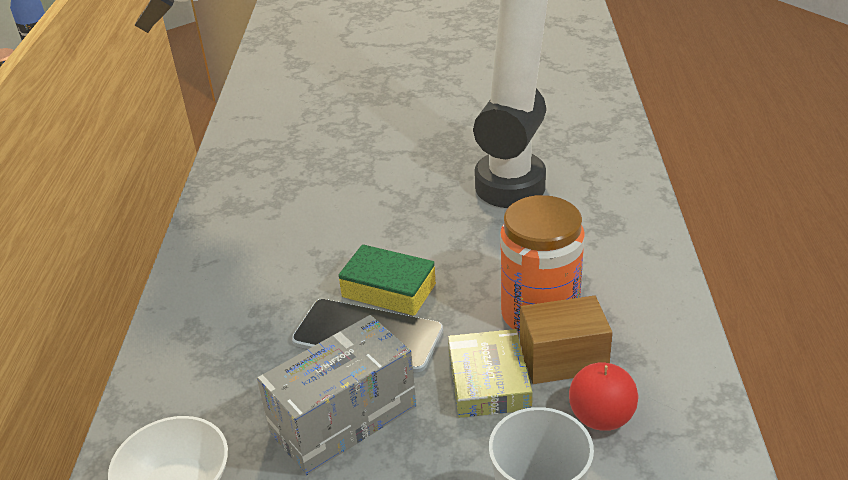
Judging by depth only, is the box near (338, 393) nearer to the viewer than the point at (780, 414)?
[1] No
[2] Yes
[2]
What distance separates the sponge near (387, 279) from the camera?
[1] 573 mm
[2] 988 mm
[2]
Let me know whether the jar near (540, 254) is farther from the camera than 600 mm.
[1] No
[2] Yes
[2]
